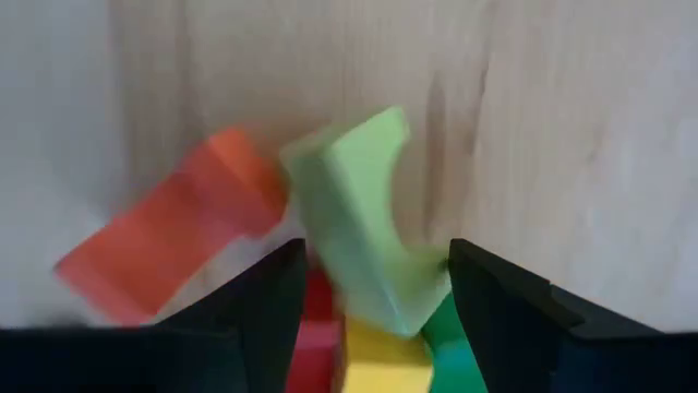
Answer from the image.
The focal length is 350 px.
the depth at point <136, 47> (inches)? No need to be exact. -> 4 inches.
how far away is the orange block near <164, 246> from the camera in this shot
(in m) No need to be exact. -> 0.10 meters.
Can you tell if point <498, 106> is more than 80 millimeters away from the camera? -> Yes.
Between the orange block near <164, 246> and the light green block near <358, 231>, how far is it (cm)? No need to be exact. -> 6 centimeters.
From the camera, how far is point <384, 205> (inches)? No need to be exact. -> 4 inches.
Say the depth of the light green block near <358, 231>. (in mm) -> 90 millimeters.
